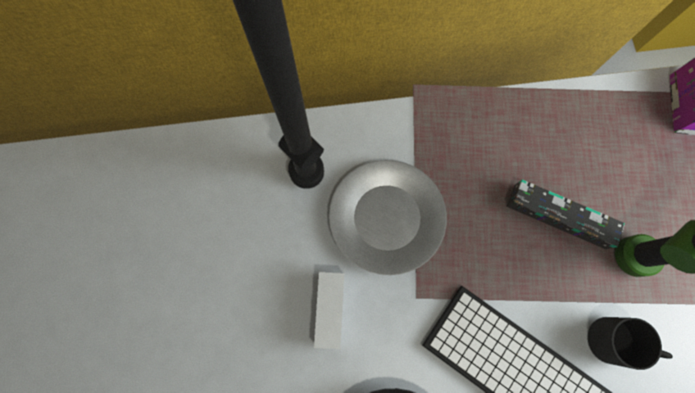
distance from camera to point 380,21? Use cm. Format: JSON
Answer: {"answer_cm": 99.0}
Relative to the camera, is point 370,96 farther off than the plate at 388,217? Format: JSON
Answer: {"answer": true}
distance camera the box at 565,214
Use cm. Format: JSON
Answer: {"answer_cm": 83.6}
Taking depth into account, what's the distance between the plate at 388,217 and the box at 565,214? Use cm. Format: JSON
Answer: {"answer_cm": 32.7}
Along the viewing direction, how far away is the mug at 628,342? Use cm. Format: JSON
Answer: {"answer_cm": 82.1}
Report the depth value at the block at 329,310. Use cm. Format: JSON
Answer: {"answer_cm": 77.9}
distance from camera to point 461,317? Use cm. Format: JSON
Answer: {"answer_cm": 81.4}
